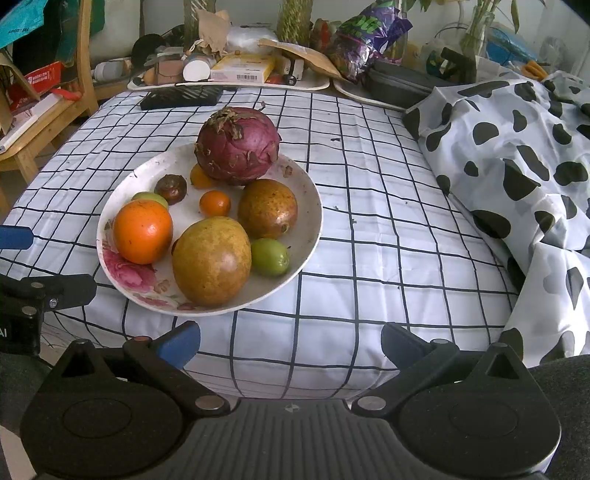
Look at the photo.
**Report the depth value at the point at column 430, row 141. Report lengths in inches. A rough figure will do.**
14 in.

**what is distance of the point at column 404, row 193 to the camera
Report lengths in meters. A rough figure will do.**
0.31 m.

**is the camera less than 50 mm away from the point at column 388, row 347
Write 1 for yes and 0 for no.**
0

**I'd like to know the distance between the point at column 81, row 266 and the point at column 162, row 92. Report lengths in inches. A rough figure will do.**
14 in.

